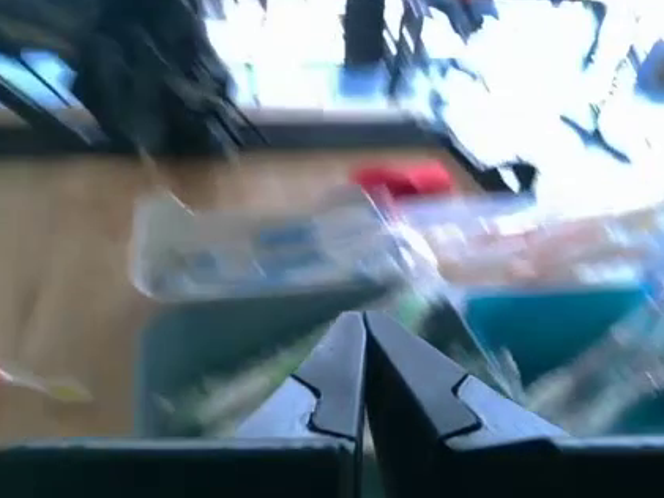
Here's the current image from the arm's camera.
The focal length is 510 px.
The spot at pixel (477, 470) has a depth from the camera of 5.0 cm.
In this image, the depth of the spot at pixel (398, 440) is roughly 7.6 cm.
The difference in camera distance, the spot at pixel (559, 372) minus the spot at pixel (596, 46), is -299.6 cm.
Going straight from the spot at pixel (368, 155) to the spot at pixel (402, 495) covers 64.6 cm.
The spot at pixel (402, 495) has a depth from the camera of 7.5 cm.
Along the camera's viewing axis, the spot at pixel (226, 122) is 65.9 cm out.
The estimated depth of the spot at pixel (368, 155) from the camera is 69.8 cm.
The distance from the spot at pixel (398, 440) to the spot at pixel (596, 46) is 399.8 cm.
